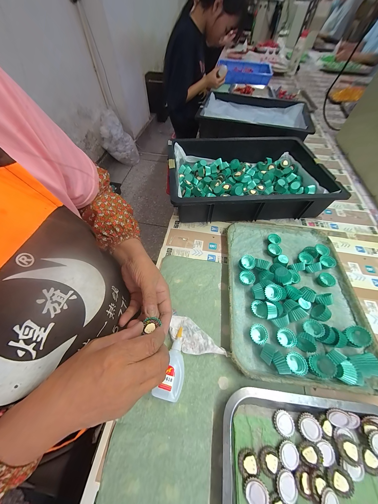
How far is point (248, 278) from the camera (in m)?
0.355
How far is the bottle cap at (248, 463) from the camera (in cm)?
22.2
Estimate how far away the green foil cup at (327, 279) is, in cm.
36.6
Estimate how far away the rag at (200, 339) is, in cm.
30.2
